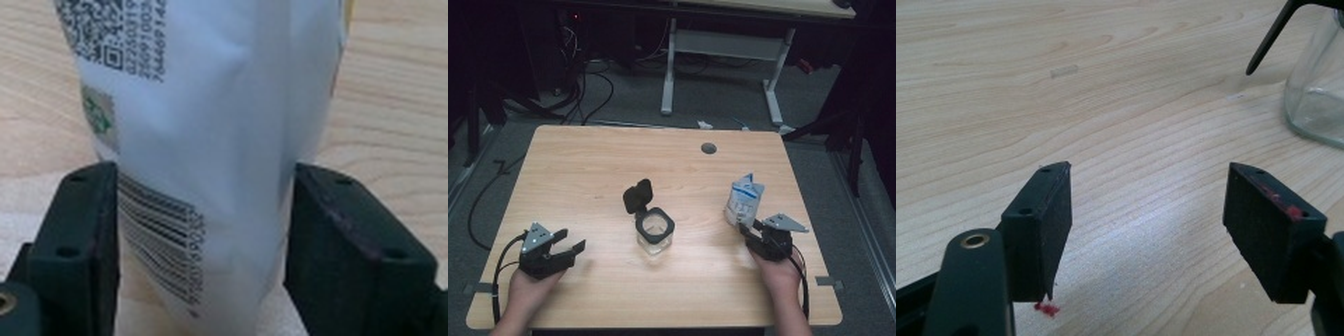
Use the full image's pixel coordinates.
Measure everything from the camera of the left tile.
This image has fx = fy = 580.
Of the spot at (121, 49) and the spot at (401, 81), the one in front from the camera's view is the spot at (121, 49).
The spot at (148, 158) lies at roughly 9.6cm from the camera.
Along the camera's viewing axis, the white pouch at (206, 73) is 8.5cm out.
The photo places the spot at (115, 121) at a depth of 9.8cm.
